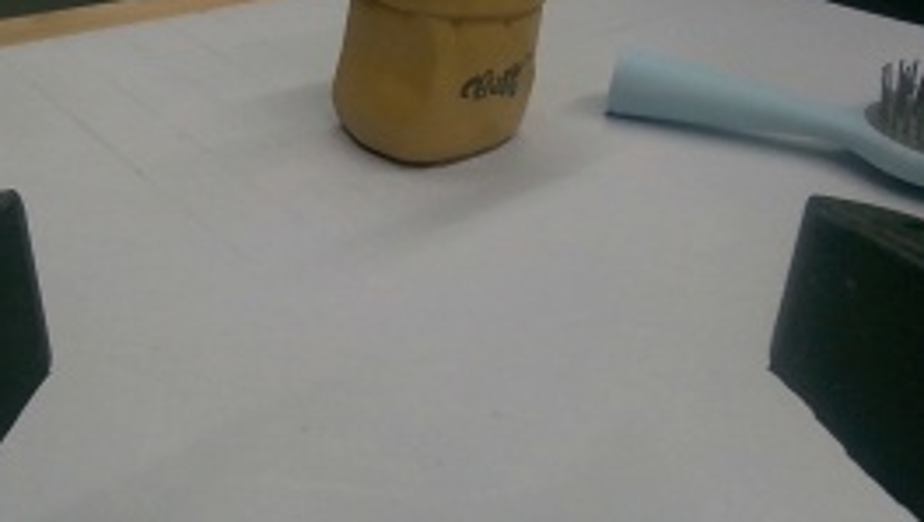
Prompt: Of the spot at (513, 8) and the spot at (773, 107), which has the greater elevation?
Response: spot at (513, 8)

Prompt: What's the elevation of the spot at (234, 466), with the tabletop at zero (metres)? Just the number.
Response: 0.000

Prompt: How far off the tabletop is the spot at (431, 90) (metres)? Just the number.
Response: 0.033

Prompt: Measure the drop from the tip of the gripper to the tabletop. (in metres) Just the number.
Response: 0.085

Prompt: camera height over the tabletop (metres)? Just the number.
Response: 0.144

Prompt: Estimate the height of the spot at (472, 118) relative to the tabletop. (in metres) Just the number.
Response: 0.020

